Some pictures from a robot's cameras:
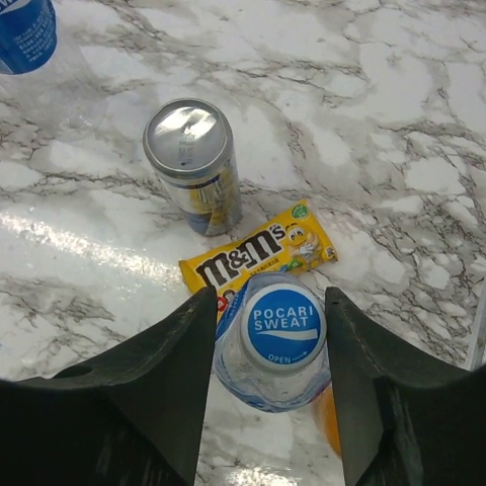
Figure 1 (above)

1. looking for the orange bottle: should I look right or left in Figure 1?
Right.
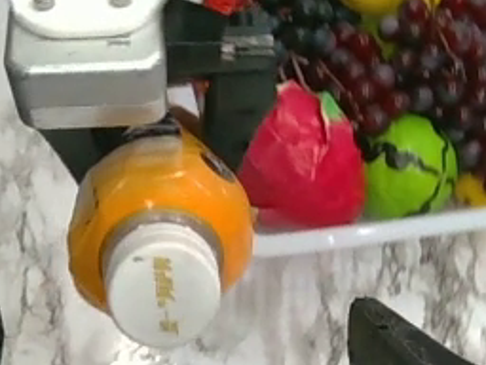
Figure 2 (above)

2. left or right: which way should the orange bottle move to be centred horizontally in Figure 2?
Right.
